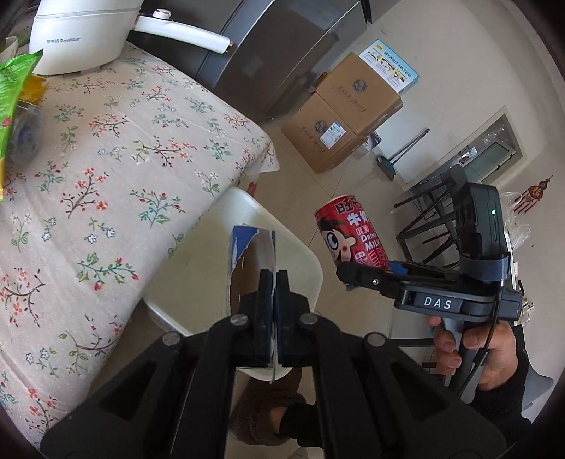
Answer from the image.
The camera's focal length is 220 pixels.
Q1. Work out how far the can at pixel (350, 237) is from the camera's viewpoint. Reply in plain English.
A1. The camera's distance to the can at pixel (350, 237) comes out to 188 millimeters.

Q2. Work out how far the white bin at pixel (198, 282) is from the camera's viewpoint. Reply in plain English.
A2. The camera's distance to the white bin at pixel (198, 282) comes out to 330 millimeters.

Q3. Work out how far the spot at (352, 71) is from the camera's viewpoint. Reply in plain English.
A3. The camera's distance to the spot at (352, 71) comes out to 799 millimeters.

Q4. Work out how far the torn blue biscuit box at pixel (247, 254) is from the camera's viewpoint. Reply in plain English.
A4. The camera's distance to the torn blue biscuit box at pixel (247, 254) comes out to 141 millimeters.

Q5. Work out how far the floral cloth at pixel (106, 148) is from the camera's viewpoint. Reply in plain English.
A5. The camera's distance to the floral cloth at pixel (106, 148) comes out to 177 millimeters.

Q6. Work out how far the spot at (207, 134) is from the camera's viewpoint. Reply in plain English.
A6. The camera's distance to the spot at (207, 134) comes out to 284 millimeters.

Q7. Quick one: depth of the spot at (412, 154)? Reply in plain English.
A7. The camera's distance to the spot at (412, 154) comes out to 2169 millimeters.

